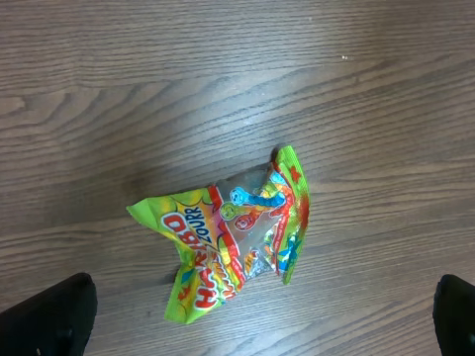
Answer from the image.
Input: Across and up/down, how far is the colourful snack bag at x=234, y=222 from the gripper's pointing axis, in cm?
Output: Left by 2.4 cm, then down by 8.9 cm.
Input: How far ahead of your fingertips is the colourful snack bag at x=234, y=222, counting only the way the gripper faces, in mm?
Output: ~170 mm.
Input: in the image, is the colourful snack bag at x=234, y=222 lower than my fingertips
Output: No.
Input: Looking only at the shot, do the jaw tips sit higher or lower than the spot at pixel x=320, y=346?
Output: Higher.
